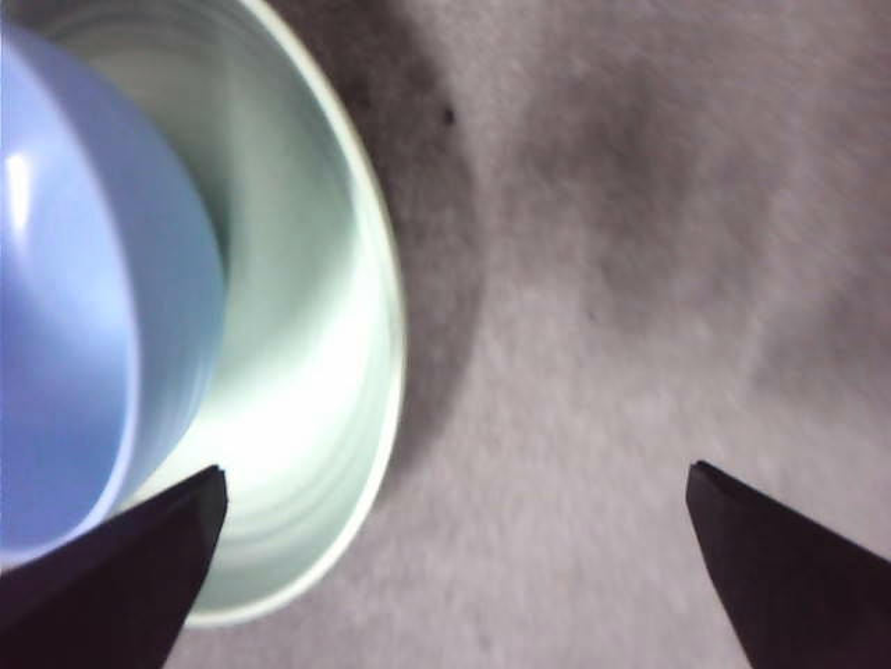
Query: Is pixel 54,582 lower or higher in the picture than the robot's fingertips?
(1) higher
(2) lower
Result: (2) lower
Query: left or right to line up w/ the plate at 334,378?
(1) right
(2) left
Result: (2) left
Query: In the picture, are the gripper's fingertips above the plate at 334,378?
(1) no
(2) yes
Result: (1) no
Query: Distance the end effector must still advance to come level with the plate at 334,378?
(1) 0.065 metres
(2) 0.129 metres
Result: (1) 0.065 metres
